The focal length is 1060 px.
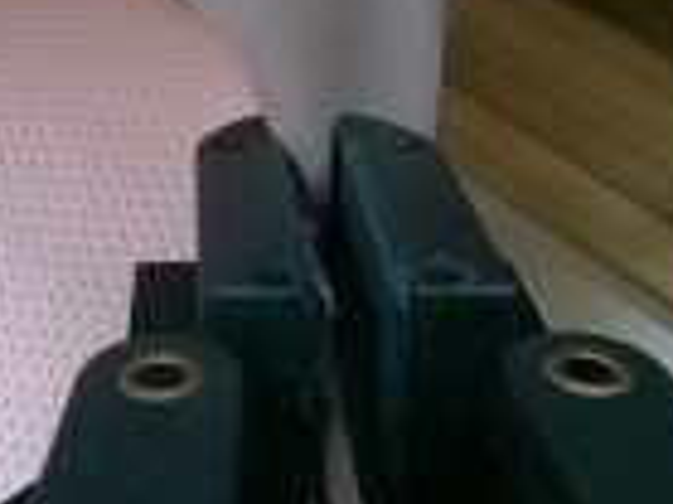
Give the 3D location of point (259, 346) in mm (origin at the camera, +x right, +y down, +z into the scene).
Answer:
(-6, 7, 78)

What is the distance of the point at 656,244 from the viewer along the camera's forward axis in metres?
0.342

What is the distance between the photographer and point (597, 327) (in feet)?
1.125

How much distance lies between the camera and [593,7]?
14.83 inches

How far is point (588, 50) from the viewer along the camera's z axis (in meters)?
0.371

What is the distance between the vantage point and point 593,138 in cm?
35.9

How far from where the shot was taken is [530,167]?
352 mm

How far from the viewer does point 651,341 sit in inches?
13.42

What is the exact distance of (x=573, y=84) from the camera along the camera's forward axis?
1.200 feet

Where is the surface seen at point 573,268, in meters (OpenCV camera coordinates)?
(0.074, 0.004, 0.347)

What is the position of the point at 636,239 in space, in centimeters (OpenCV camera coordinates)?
(9.3, -0.5, 34.3)

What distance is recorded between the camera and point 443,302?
0.076 metres
